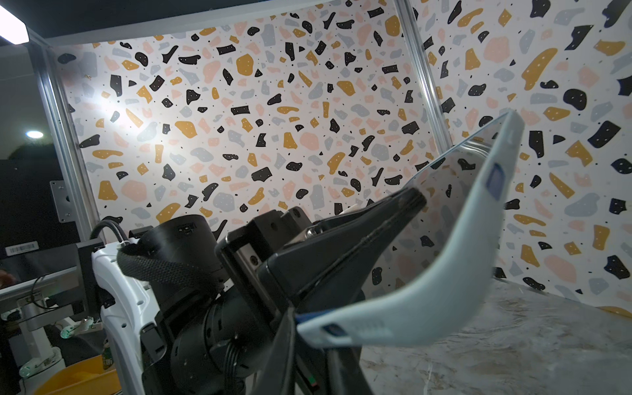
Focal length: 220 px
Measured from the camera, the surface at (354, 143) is 70.1 centimeters away.
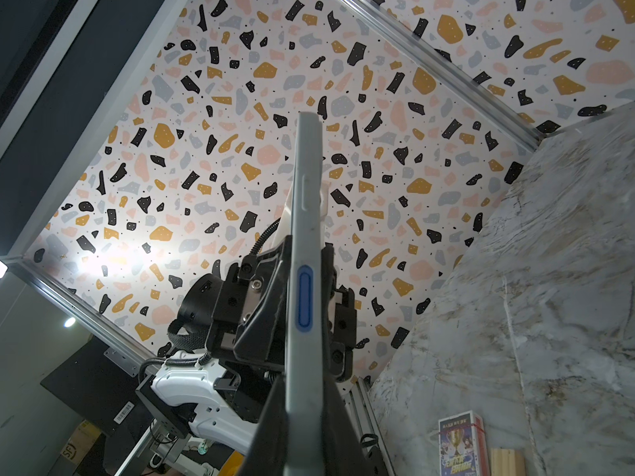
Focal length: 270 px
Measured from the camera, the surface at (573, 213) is 45.3 centimeters away.
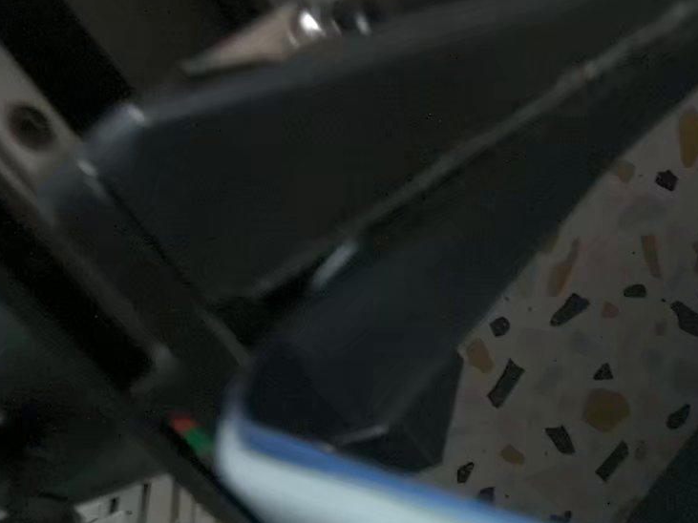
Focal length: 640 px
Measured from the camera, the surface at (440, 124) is 6.6 centimeters away.
